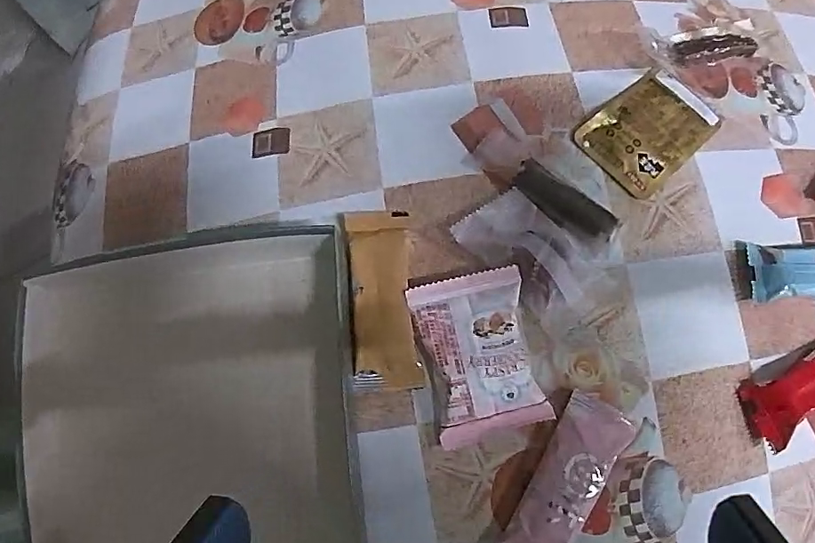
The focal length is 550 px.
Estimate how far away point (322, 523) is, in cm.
26.8
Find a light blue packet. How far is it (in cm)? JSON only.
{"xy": [805, 270], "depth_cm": 28.7}
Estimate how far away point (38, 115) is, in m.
0.95
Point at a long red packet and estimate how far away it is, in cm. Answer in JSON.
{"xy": [811, 387], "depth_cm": 27.4}
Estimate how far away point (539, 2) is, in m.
0.33
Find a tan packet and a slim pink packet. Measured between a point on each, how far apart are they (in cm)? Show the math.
Tan packet: at (382, 308), depth ≈ 28.0 cm
Slim pink packet: at (570, 486), depth ≈ 26.9 cm
Offset across the image ≈ 13.2 cm
Depth offset = 28.0 - 26.9 = 1.1 cm
Total distance = √(offset across the image² + depth offset²) = √(13.2² + 1.1²) = 13.2 cm
